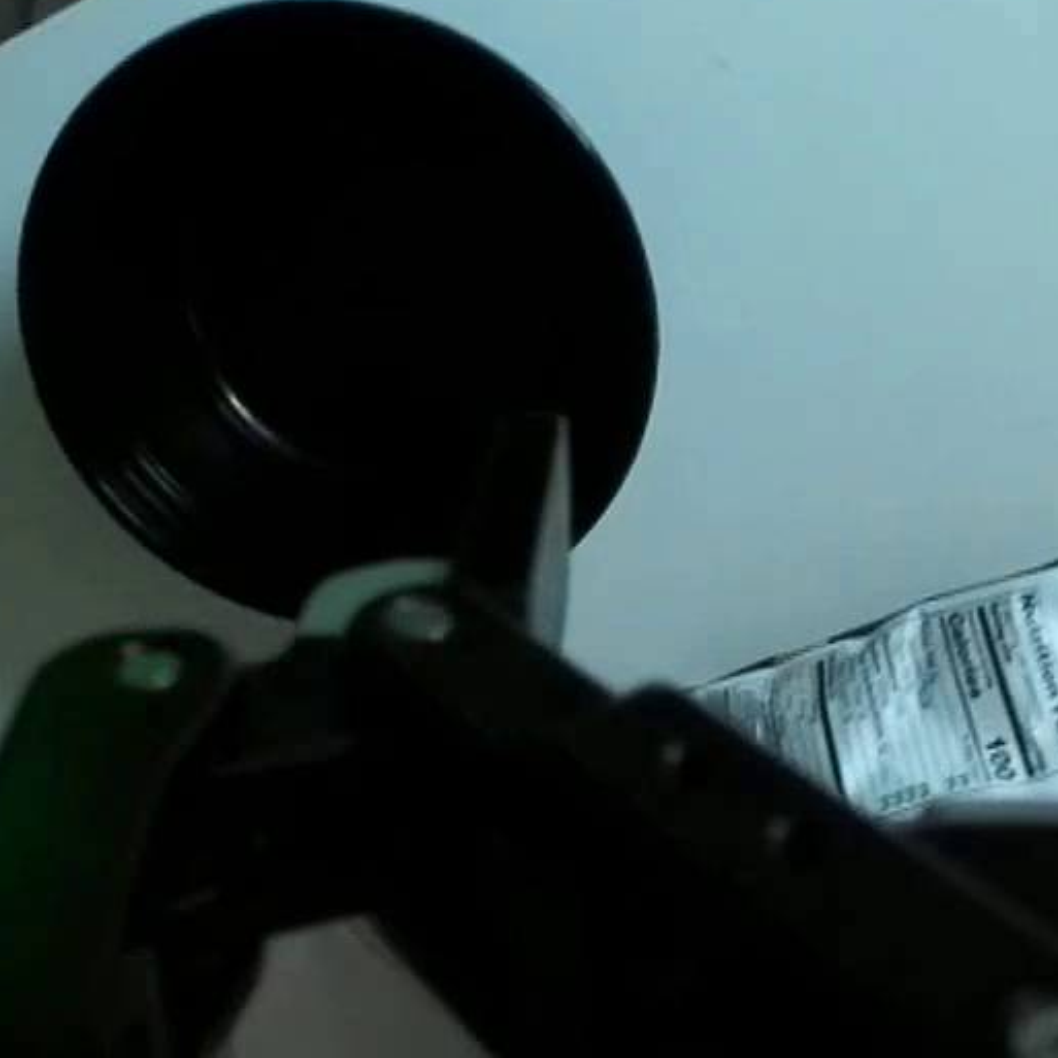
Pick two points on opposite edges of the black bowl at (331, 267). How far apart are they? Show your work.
Real size ≈ 17.8 cm
Edge pixels: (32, 372), (630, 213)
Size in the image = sqrt((630 - 32)^2 + (372 - 213)^2) = 619 px
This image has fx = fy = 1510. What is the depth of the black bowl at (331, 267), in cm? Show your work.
Distance = focal length * real size / size in the image = 1510 * 17.8 / 619 = 43.4 cm
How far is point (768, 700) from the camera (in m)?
0.456
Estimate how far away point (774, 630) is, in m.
0.479
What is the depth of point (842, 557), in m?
0.470
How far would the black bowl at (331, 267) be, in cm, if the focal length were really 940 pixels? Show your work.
Distance = focal length * real size / size in the image = 940 * 17.8 / 619 = 27.0 cm
